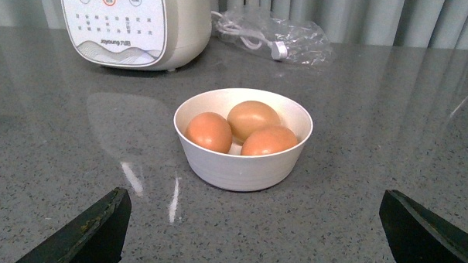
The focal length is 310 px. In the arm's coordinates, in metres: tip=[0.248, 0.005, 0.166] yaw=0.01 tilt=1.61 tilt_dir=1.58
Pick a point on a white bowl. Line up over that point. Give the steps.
White bowl: pixel (232, 171)
Where the gripper would land: below the image
Gap right in the image ~ -0.004 m
Gap up in the image ~ 0.109 m
Image right, in the arm's axes = (cos(yaw), sin(yaw)) = (cos(0.01), sin(0.01)) = (1.000, 0.010)
Image up, in the arm's axes = (-sin(yaw), cos(yaw)) = (-0.010, 1.000)
Move = gap right * image right + gap up * image up = -0.004 * (1.000, 0.010) + 0.109 * (-0.010, 1.000) = (-0.005, 0.109) m
Target = tip + move = (0.248, 0.005) + (-0.005, 0.109) = (0.243, 0.114) m
Distance to move = sqrt((-0.005)**2 + 0.109**2) = 0.109 m
Already lined up (within 0.02 m)? 0.109 >= 0.02, so no
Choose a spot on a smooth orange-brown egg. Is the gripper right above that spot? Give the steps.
Smooth orange-brown egg: pixel (251, 116)
Where the gripper would land: below the image
Gap right in the image ~ 0.014 m
Gap up in the image ~ 0.175 m
Image right, in the arm's axes = (cos(yaw), sin(yaw)) = (cos(0.01), sin(0.01)) = (1.000, 0.010)
Image up, in the arm's axes = (-sin(yaw), cos(yaw)) = (-0.010, 1.000)
Move = gap right * image right + gap up * image up = 0.014 * (1.000, 0.010) + 0.175 * (-0.010, 1.000) = (0.012, 0.175) m
Target = tip + move = (0.248, 0.005) + (0.012, 0.175) = (0.260, 0.180) m
Distance to move = sqrt(0.012**2 + 0.175**2) = 0.175 m
Lined up (within 0.02 m)? 0.175 >= 0.02, so no
